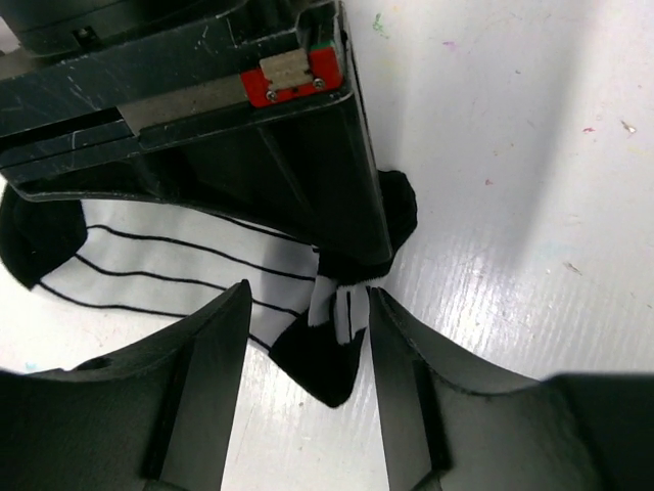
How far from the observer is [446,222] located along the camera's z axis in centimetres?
16.8

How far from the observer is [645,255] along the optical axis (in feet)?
0.525

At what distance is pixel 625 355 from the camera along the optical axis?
0.542ft

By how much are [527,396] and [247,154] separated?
93 mm

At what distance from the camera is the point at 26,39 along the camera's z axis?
8.1 cm

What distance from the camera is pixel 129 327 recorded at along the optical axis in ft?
0.627

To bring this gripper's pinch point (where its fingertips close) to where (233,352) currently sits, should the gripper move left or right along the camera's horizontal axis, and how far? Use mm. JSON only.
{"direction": "left", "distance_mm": 22}

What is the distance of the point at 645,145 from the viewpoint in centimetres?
15.6

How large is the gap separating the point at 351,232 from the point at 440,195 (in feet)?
0.166

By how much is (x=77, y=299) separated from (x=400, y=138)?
16.9 centimetres

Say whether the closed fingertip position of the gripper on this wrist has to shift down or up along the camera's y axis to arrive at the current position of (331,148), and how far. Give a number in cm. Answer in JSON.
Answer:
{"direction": "up", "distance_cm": 4.5}

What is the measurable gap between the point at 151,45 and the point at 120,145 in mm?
33

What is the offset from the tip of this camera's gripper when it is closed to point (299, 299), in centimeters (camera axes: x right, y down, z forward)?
(-0.6, 0.5, 3.0)

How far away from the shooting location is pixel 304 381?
0.158 m

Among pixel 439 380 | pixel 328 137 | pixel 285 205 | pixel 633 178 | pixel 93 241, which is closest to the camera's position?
pixel 439 380

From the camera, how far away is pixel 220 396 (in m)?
0.107

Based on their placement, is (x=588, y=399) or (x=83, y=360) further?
(x=83, y=360)

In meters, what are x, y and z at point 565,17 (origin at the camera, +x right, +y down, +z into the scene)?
(0.094, -0.090, 0.154)

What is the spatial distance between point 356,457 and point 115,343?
0.417ft

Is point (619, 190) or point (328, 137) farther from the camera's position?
point (619, 190)

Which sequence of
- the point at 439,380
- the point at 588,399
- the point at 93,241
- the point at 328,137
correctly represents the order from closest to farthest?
the point at 588,399 < the point at 439,380 < the point at 328,137 < the point at 93,241

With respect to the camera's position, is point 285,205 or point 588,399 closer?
point 588,399

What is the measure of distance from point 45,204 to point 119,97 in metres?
0.112

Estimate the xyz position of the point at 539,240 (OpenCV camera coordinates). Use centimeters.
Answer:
(8.8, -0.3, 16.5)

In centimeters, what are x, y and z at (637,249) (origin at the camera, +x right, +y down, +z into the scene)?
(12.6, 0.0, 16.0)

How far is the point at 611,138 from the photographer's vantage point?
15.7 cm

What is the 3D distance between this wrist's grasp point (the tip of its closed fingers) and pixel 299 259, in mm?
31
